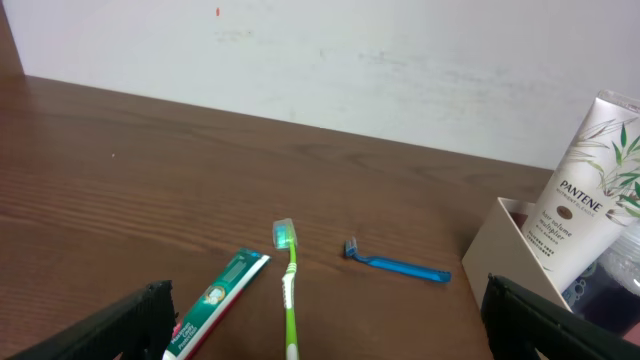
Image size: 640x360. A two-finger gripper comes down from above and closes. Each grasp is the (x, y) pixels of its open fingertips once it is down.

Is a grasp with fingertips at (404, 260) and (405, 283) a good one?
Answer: Yes

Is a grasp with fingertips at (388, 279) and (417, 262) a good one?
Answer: No

